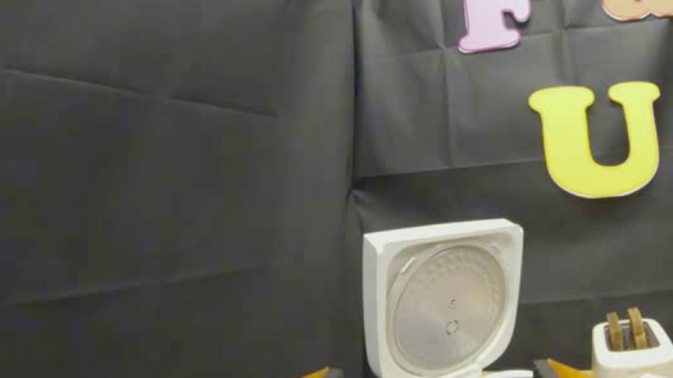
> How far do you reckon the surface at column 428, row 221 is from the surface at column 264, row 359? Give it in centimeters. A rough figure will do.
59 cm
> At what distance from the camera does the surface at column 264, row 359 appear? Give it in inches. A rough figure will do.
35 in
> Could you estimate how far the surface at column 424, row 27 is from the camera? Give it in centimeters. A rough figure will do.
120 cm
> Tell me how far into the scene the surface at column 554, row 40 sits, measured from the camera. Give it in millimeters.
960 mm
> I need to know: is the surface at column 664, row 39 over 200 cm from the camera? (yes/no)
no
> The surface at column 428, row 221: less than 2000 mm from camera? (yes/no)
yes
